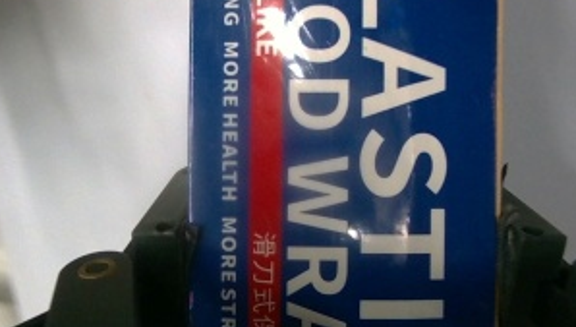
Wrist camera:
<question>How far back from the lens is the spot at pixel (310, 41)? Report lengths in m. Roughly is fine.</question>
<answer>0.07</answer>
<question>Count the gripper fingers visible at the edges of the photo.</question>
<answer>Two gripper fingers.</answer>
<question>What distance separates the spot at pixel (343, 215) from the camera? Report lengths in m. Roughly is fine.</question>
<answer>0.07</answer>
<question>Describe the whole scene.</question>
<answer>A blue box with a red stripe and large white lettering fills the middle of the view, with its text running sideways. Dark gripper fingers sit on either side of it. The background is pale, plain and blurry.</answer>
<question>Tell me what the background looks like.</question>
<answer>It is a plain, pale whitish-grey surface that is out of focus.</answer>
